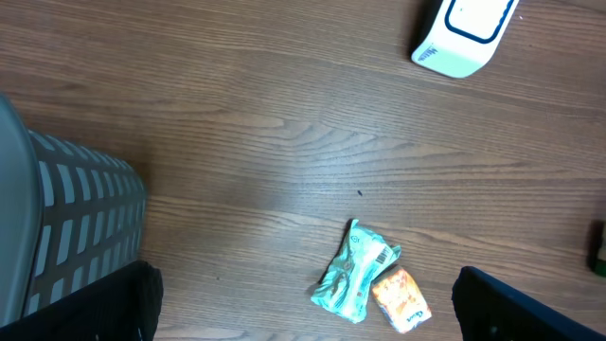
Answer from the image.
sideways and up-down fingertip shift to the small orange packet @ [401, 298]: Right 12.6 centimeters, down 25.5 centimeters
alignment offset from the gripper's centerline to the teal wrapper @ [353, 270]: Right 6.2 centimeters, down 21.4 centimeters
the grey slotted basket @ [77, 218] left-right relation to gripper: Left
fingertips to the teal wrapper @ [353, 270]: 31.7 centimeters
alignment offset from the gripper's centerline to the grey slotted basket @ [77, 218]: Left 14.7 centimeters, down 4.1 centimeters
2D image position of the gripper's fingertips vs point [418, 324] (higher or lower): Higher
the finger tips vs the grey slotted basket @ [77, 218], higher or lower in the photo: Lower
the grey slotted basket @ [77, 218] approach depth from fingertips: 9.2 centimeters
